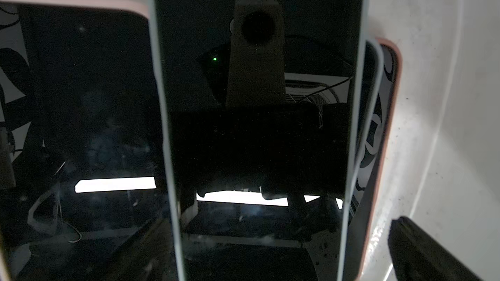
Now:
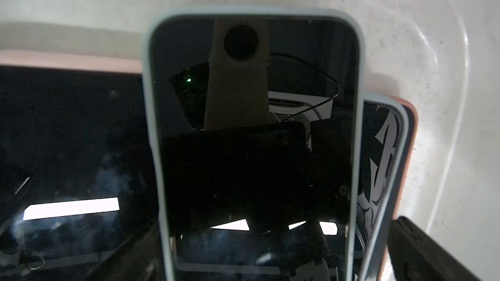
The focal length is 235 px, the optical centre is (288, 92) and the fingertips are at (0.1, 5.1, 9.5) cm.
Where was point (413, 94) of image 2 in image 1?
[403, 38]
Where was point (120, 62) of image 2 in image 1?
[123, 2]
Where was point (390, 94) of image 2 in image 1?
[378, 38]
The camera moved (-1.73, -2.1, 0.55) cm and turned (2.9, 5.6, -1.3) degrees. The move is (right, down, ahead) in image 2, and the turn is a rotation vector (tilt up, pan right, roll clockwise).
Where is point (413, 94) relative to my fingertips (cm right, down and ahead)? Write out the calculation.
Match in image 1: (403, 38)
Lens distortion: small
Without the rotation = (403, 38) rotated by (-2.9, -5.6, 1.3) degrees = (376, 55)
Shift in y = 55 − 94 = -39 px
Pixels from centre = 55 − 92 = -37 px
Depth = (focal length × move down − pixels from centre × move ahead) / shift = (235 × (-2.1) − (-37) × 0.55) / (-39) = (-493.5 − (-20.35)) / (-39) = -473.15 / (-39) = 12.1 cm
Right of the camera = (x − centre x) × depth / focal length = (413 − 288) × 12.1 / 235 = 6.4 cm
Down from the camera = (y − centre y) × depth / focal length = (94 − 92) × 12.1 / 235 = 0.1 cm
Offset = (right, down, depth) − fingertips = (6.4, 0.1, 12.1) − (0.1, 5.1, 9.5) = (6.3, -5.0, 2.6) cm
Is that point where the fingertips would close? no
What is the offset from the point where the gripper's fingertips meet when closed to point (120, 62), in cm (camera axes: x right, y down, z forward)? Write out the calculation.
Match in image 1: (123, 2)
Lens distortion: small, but non-square pixels can throw off triangulation
Depth ≈ 8.4 cm
Right of the camera = (x − centre x) × depth / focal length = (120 − 288) × 8.4 / 235 = -6.0 cm
Down from the camera = (y − centre y) × depth / focal length = (62 − 92) × 8.4 / 235 = -1.1 cm
Offset = (right, down, depth) − fingertips = (-6.0, -1.1, 8.4) − (0.1, 5.1, 9.5) = (-6.1, -6.2, -1.1) cm
Is that point where the fingertips would close? no
